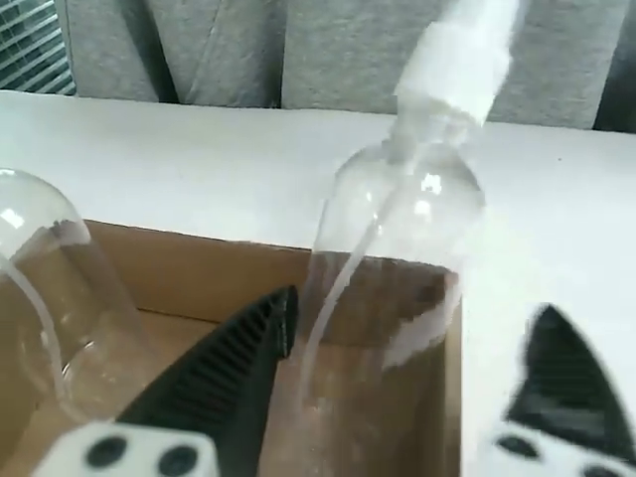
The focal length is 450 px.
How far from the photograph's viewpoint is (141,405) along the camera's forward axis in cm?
8.4

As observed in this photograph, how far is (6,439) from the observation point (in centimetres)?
17.1

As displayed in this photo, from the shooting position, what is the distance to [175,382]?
0.09 metres

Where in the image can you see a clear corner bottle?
(397,258)

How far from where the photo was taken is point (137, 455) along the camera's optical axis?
70 millimetres

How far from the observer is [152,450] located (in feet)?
0.23

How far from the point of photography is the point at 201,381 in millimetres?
94

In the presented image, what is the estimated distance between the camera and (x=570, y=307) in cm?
21.4

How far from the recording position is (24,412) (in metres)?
0.18

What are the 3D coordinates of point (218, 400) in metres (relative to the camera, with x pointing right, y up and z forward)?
(-0.022, -0.032, 0.090)
